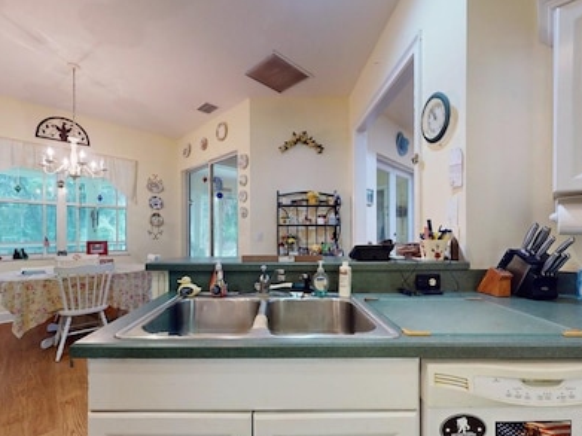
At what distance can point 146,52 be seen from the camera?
2.75 meters

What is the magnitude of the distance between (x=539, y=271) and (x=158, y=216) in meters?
4.85

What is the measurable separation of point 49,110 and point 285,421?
4.89 m

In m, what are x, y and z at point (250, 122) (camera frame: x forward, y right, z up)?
(3.75, -0.54, 1.11)

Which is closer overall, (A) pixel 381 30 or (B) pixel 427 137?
(B) pixel 427 137

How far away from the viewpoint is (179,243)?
5.19m

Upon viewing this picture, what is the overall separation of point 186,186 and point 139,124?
1.21 m

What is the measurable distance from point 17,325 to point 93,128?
9.80 feet

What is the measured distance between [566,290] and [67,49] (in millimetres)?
3827

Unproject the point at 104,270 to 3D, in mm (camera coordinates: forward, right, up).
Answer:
(2835, -1870, -523)

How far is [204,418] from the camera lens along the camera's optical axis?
78cm

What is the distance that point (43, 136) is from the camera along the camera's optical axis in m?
3.47

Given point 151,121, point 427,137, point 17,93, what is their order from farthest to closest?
point 151,121 > point 17,93 > point 427,137

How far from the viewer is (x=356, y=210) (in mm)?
3631

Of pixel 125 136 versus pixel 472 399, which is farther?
pixel 125 136

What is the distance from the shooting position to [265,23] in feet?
8.19

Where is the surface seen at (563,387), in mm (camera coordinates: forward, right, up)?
(884, 663, -432)

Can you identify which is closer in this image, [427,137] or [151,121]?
[427,137]

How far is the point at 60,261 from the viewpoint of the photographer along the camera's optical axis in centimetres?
275

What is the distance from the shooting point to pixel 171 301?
123 centimetres

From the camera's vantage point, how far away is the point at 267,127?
377cm

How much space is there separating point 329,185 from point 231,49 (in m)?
1.79

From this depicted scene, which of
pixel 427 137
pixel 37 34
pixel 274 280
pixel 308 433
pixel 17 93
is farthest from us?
pixel 17 93
